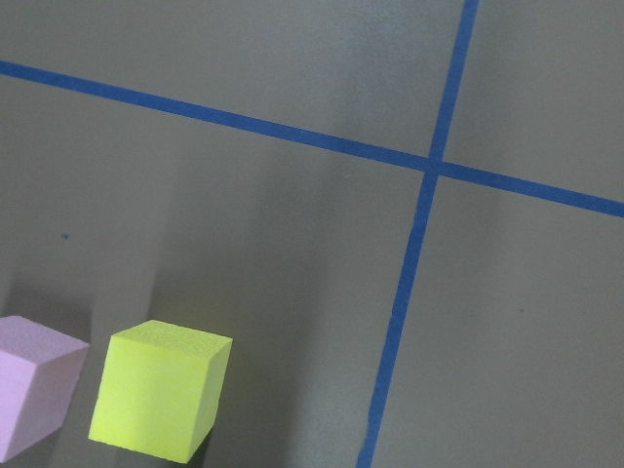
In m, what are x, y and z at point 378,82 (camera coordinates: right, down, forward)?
(0.048, -0.108, 0.324)

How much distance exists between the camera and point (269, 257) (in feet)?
1.06

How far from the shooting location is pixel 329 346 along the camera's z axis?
0.32 meters

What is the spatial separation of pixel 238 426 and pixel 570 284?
0.832 feet

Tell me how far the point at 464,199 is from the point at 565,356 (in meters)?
0.13

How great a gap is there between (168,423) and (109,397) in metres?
0.04

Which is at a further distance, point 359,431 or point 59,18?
point 59,18

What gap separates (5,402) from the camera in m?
0.26

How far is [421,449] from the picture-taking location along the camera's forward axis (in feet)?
1.03

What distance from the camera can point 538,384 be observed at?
31.1 cm

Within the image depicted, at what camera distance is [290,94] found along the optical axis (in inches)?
12.86

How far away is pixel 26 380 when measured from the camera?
0.26 meters

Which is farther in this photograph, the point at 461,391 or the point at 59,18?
the point at 59,18

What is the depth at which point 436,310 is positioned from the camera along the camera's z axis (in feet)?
1.04

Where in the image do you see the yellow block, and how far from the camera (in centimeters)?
(161,401), 25.3 centimeters

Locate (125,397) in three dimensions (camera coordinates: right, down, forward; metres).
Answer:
(-0.106, 0.093, 0.254)

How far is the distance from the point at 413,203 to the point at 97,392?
266 mm
